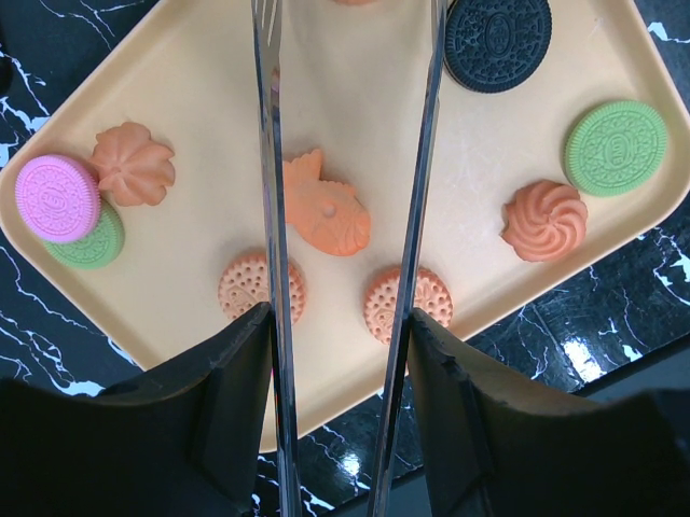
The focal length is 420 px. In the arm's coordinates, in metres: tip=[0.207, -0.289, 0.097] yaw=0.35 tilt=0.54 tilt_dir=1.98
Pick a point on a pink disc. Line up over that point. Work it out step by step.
Pink disc: pixel (56, 193)
Going straight down, the gripper lands at: (347, 257)
Error right in the image: about -0.148 m
Error up in the image: about 0.030 m
Image right, in the arm's axes = (cos(yaw), sin(yaw)) = (cos(0.35), sin(0.35)) = (0.939, 0.343)
Image up, in the arm's axes = (-sin(yaw), cos(yaw)) = (-0.343, 0.939)
Move = error right * image right + error up * image up = -0.148 * (0.939, 0.343) + 0.030 * (-0.343, 0.939) = (-0.149, -0.023) m
Goal = tip + move = (0.207, -0.289) + (-0.149, -0.023) = (0.058, -0.312) m
Length of the move = sqrt((-0.149)^2 + (-0.023)^2) = 0.151 m
Lined up to begin with (within 0.02 m)? 0.151 >= 0.02, so no
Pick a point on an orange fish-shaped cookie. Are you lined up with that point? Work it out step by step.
Orange fish-shaped cookie: pixel (325, 210)
Going straight down, the gripper lands at: (347, 257)
Error right in the image: about -0.011 m
Error up in the image: about 0.024 m
Image right, in the arm's axes = (cos(yaw), sin(yaw)) = (cos(0.35), sin(0.35)) = (0.939, 0.343)
Image up, in the arm's axes = (-sin(yaw), cos(yaw)) = (-0.343, 0.939)
Move = error right * image right + error up * image up = -0.011 * (0.939, 0.343) + 0.024 * (-0.343, 0.939) = (-0.019, 0.019) m
Goal = tip + move = (0.207, -0.289) + (-0.019, 0.019) = (0.188, -0.270) m
Length of the move = sqrt((-0.019)^2 + 0.019^2) = 0.027 m
Lined up (within 0.02 m)? 0.027 >= 0.02, so no
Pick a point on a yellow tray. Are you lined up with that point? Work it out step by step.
Yellow tray: pixel (180, 78)
Going straight down, the gripper lands at: (347, 257)
Error right in the image: about -0.083 m
Error up in the image: about 0.086 m
Image right, in the arm's axes = (cos(yaw), sin(yaw)) = (cos(0.35), sin(0.35)) = (0.939, 0.343)
Image up, in the arm's axes = (-sin(yaw), cos(yaw)) = (-0.343, 0.939)
Move = error right * image right + error up * image up = -0.083 * (0.939, 0.343) + 0.086 * (-0.343, 0.939) = (-0.107, 0.052) m
Goal = tip + move = (0.207, -0.289) + (-0.107, 0.052) = (0.100, -0.237) m
Length of the move = sqrt((-0.107)^2 + 0.052^2) = 0.119 m
Lined up (within 0.02 m)? 0.119 >= 0.02, so no
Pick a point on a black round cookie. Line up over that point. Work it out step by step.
Black round cookie: pixel (497, 38)
Going straight down, the gripper lands at: (347, 257)
Error right in the image: about 0.064 m
Error up in the image: about 0.101 m
Image right, in the arm's axes = (cos(yaw), sin(yaw)) = (cos(0.35), sin(0.35)) = (0.939, 0.343)
Image up, in the arm's axes = (-sin(yaw), cos(yaw)) = (-0.343, 0.939)
Move = error right * image right + error up * image up = 0.064 * (0.939, 0.343) + 0.101 * (-0.343, 0.939) = (0.025, 0.117) m
Goal = tip + move = (0.207, -0.289) + (0.025, 0.117) = (0.232, -0.172) m
Length of the move = sqrt(0.025^2 + 0.117^2) = 0.120 m
Lined up to begin with (within 0.02 m)? 0.120 >= 0.02, so no
